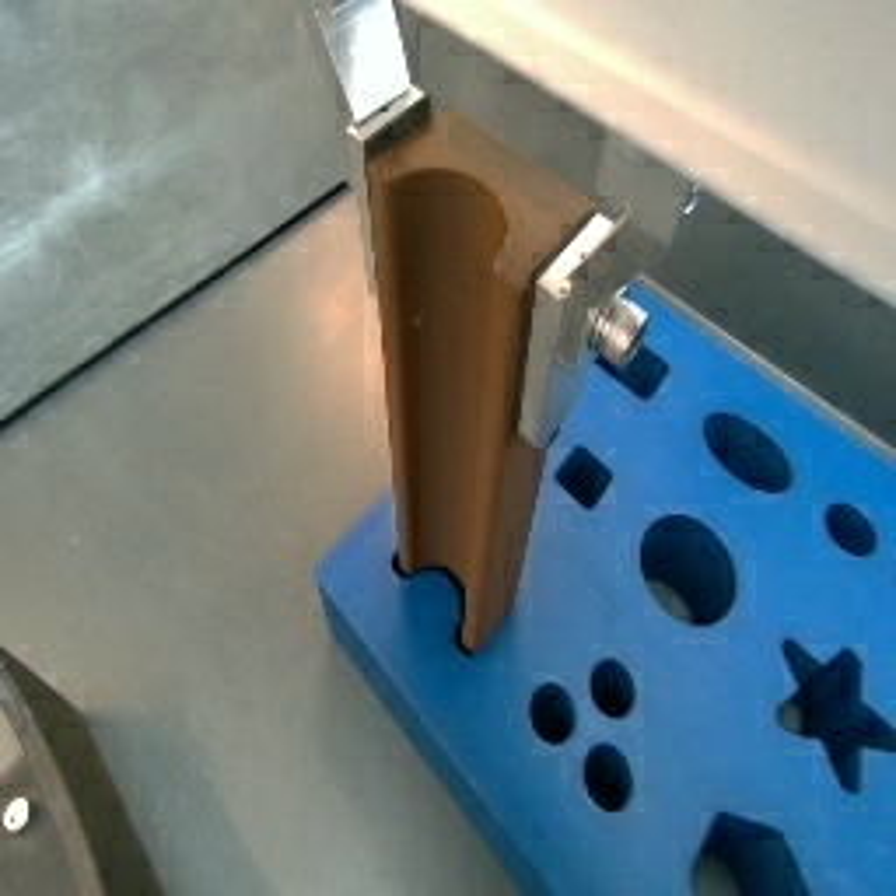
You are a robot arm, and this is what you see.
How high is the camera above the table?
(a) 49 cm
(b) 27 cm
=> b
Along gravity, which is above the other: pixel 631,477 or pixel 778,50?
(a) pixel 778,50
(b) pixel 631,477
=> a
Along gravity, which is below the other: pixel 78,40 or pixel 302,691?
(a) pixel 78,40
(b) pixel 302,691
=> b
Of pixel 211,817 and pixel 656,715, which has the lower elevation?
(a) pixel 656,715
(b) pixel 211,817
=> b
